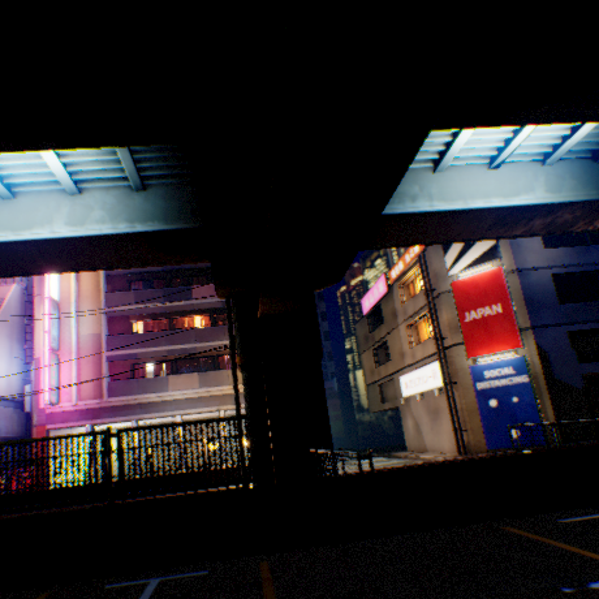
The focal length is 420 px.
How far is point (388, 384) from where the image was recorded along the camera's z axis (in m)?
33.3

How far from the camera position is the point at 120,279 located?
30.4 meters

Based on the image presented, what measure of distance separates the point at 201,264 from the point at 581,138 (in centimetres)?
2302

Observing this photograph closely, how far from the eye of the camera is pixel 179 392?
26.9 meters

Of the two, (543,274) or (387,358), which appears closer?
(543,274)

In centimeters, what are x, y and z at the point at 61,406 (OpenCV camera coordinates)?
(-1555, 704, 2569)

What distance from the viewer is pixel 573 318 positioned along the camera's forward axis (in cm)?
2149

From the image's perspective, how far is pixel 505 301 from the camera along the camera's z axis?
71.7 feet

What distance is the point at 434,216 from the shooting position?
13231 millimetres

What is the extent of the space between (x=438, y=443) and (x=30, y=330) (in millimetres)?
28924

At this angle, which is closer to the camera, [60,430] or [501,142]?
[501,142]

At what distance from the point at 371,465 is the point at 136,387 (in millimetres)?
22468

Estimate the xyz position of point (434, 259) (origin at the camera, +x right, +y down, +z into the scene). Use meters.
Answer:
(7.60, -2.12, 24.63)

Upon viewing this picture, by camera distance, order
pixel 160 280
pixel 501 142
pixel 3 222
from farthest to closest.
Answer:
pixel 160 280, pixel 501 142, pixel 3 222

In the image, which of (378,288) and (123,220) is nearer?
(123,220)

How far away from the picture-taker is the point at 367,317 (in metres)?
36.9

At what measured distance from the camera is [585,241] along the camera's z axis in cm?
2389

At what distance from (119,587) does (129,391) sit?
23.4 metres

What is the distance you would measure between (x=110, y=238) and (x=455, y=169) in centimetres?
1039

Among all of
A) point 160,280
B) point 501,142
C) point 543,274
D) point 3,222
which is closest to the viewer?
point 3,222

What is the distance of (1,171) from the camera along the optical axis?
1071 cm

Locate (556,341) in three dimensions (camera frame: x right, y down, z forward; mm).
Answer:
(12410, 2165, 20949)

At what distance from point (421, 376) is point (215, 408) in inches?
531
